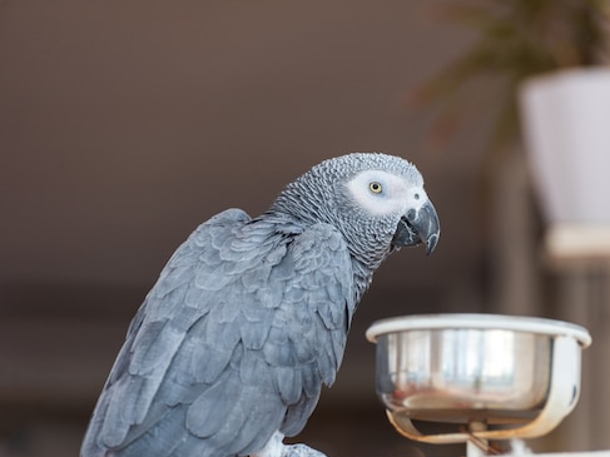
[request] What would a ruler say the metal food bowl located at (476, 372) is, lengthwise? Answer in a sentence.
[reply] That's around 11.2 centimetres.
